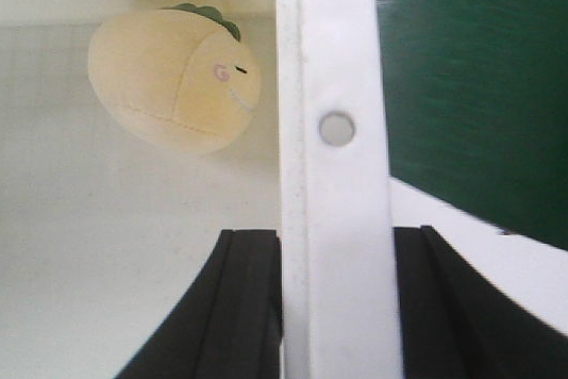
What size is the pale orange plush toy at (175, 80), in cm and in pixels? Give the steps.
Physical span ≈ 8.6 cm
Edge pixels: (96, 93), (259, 68)
Span in pixels = √((259 - 96)² + (93 - 68)²) = 165 px
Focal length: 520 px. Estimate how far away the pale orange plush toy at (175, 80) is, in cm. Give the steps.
Distance = focal length × physical span / span in pixels = 520 × 8.6 / 165 = 27.1 cm
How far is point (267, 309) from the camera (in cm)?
8.6
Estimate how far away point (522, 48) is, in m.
0.453
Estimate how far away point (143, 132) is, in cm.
27.4
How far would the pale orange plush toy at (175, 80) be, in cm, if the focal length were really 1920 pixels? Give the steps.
Distance = focal length × physical span / span in pixels = 1920 × 8.6 / 165 = 100.1 cm
